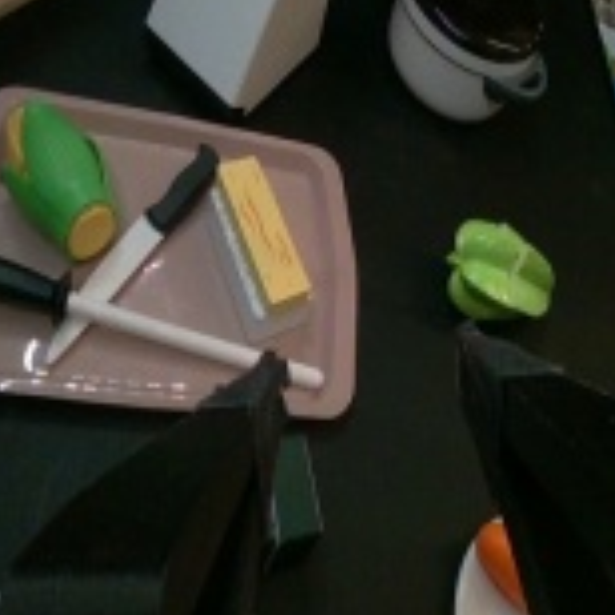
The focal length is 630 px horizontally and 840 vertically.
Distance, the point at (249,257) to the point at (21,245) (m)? 0.131 m
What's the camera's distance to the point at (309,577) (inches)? 13.3 in
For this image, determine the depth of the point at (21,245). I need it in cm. 37.7 cm
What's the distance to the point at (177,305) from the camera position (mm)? 382 mm
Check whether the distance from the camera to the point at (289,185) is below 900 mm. yes
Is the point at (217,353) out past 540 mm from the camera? no
